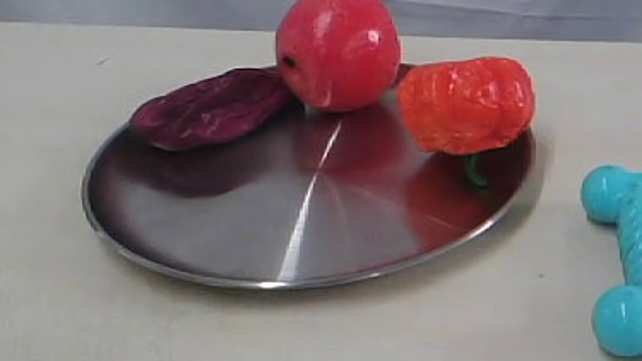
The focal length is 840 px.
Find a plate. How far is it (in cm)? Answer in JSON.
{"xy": [321, 201], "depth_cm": 48.7}
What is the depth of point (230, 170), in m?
0.520
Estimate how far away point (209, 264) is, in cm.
43.7
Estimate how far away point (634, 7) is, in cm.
103.1
